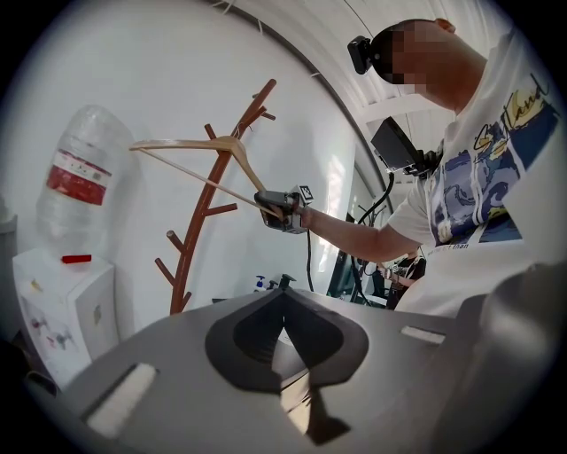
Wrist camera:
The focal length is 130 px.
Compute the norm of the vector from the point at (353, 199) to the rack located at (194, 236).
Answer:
2060 millimeters
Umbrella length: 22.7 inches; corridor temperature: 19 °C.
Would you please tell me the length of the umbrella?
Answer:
The umbrella is 22.7 inches long.
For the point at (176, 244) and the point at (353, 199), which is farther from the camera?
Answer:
The point at (353, 199)
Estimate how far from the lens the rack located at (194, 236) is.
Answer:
303 millimeters
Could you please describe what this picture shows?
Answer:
A person in a printed T-shirt with a device strapped to their head holds a wooden clothes hanger near a branching brown coat stand, with a large clear water bottle on a white dispenser to the left, all seen through a wide-angle lens above a grey gripper.
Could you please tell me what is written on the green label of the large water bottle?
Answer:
The label on the large bottle is red and white rather than green, and its writing is too small to read clearly.
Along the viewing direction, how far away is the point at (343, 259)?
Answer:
1906 millimeters
